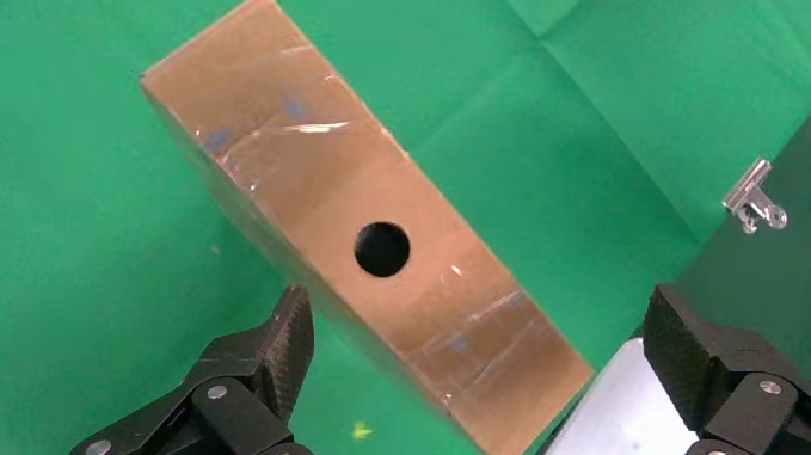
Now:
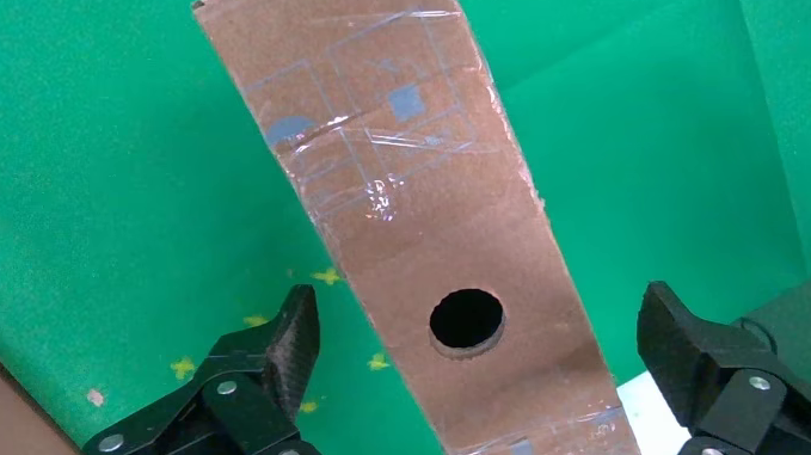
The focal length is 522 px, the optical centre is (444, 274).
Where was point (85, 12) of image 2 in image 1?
[40, 190]
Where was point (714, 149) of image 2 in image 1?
[582, 166]
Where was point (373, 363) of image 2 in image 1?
[359, 433]
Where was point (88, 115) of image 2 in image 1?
[53, 273]
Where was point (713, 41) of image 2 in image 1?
[546, 88]
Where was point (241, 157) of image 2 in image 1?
[194, 274]
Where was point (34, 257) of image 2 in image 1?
[16, 417]
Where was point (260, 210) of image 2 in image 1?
[221, 316]
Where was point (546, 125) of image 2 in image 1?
[442, 182]
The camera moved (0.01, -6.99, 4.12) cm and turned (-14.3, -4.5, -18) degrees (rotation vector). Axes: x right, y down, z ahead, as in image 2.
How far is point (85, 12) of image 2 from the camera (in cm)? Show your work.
Same point in image 1: (40, 190)
Lens distortion: small
Without the rotation = (40, 190) rotated by (14.3, 4.5, 18) degrees = (132, -67)
Parallax in y = -67 - 12 = -79 px
Pixels from centre = -67 - 274 = -341 px
Depth = (focal length * move down - pixels from centre * move ahead) / parallax = (522 * (-6.99) - (-341) * 4.12) / (-79) = (-3648.78 - (-1404.92)) / (-79) = -2243.86 / (-79) = 28.4 cm
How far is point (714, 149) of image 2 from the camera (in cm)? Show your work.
Same point in image 1: (582, 166)
Lens distortion: small
Without the rotation = (582, 166) rotated by (14.3, 4.5, 18) degrees = (691, 79)
Parallax in y = 79 - 149 = -70 px
Pixels from centre = 79 - 274 = -195 px
Depth = (focal length * move down - pixels from centre * move ahead) / parallax = (522 * (-6.99) - (-195) * 4.12) / (-70) = (-3648.78 - (-803.4)) / (-70) = -2845.38 / (-70) = 40.6 cm
